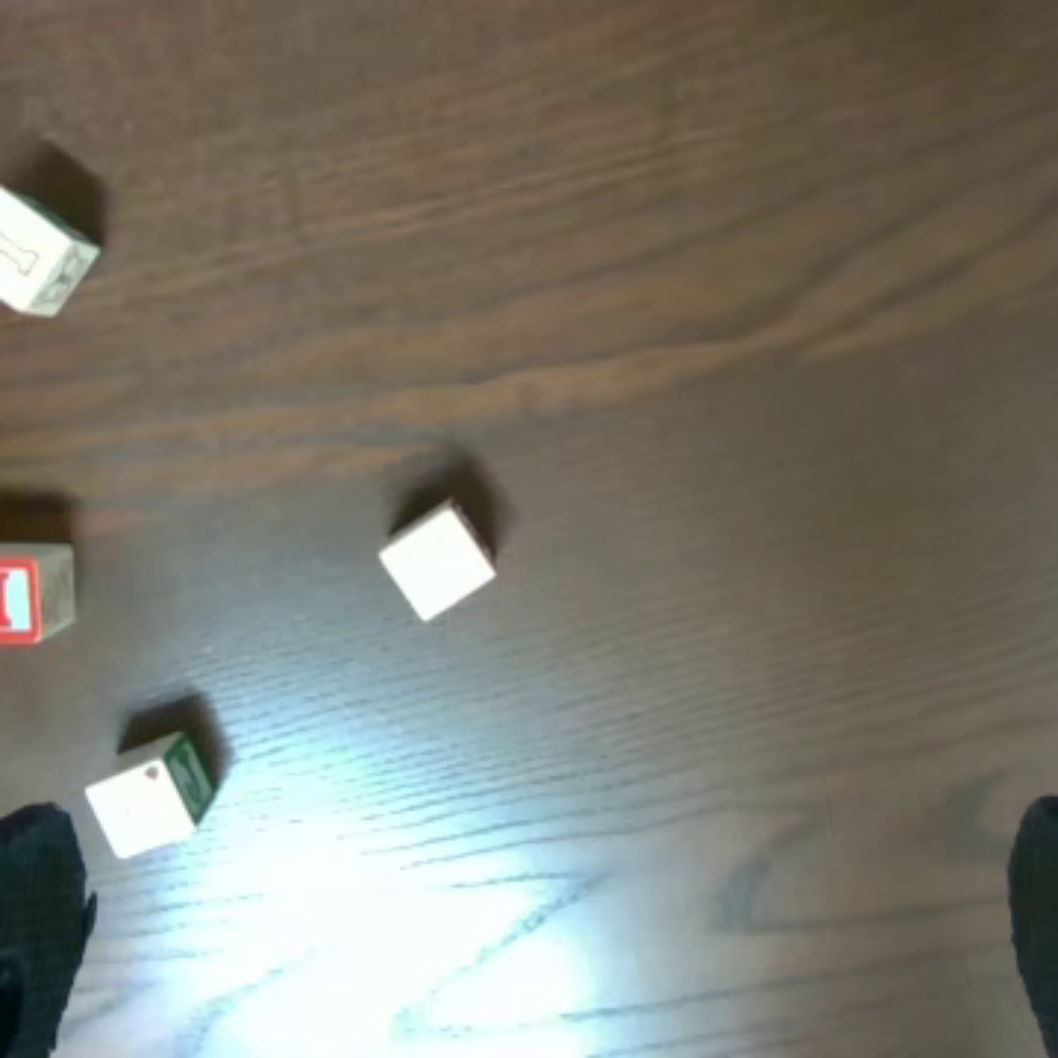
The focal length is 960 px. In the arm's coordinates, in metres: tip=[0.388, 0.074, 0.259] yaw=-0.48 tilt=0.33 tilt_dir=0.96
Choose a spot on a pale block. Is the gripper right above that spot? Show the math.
Pale block: at (433, 556)
Going straight down, the gripper lands at: (502, 547)
Error right in the image ≈ -0.025 m
Error up in the image ≈ 0.000 m
Image right, in the arm's axes = (cos(yaw), sin(yaw)) = (cos(-0.48), sin(-0.48)) = (0.887, -0.462)
Image up, in the arm's axes = (-sin(yaw), cos(yaw)) = (0.462, 0.887)
Move = error right × image right + error up × image up = -0.025 × (0.887, -0.462) + 0.000 × (0.462, 0.887) = (-0.022, 0.012) m
Target = tip + move = (0.388, 0.074) + (-0.022, 0.012) = (0.366, 0.086) m
Distance to move = √((-0.022)² + 0.012²) = 0.025 m
Lined up (within 0.02 m)? 0.025 ≥ 0.02, so no
